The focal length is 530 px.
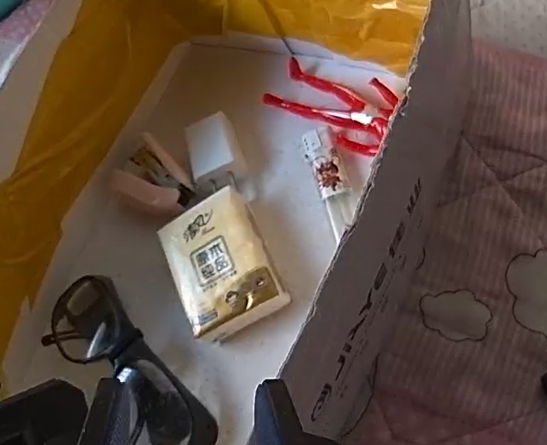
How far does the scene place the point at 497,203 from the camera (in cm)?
27.2

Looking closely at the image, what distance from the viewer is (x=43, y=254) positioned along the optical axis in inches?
13.00

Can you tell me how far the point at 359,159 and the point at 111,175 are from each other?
162mm

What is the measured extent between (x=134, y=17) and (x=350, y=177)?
18.5cm

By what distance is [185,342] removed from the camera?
30.4 cm

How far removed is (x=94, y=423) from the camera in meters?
0.09

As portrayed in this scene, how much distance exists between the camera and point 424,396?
0.25m

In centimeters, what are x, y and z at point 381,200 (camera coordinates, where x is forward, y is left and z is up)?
(17.7, -3.7, 0.8)

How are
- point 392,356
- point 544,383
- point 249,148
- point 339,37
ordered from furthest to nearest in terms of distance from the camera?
point 249,148 > point 339,37 > point 392,356 > point 544,383

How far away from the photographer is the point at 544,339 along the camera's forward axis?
23.7cm

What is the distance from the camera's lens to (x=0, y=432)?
0.354ft

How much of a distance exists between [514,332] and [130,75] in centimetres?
29.6

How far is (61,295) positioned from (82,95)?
13.5 cm

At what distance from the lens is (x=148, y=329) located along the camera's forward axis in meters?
0.32

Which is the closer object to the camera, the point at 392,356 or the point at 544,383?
the point at 544,383

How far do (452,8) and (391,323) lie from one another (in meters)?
0.16

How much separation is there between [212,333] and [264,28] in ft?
0.66

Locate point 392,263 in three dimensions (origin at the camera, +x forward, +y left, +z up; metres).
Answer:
(0.214, -0.050, -0.016)

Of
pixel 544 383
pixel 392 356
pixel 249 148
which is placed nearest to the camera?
pixel 544 383

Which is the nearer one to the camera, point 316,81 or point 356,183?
point 356,183

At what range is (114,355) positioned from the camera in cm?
28.4

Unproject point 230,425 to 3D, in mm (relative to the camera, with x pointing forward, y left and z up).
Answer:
(276, 22, -113)

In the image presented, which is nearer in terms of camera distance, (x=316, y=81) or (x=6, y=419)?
(x=6, y=419)
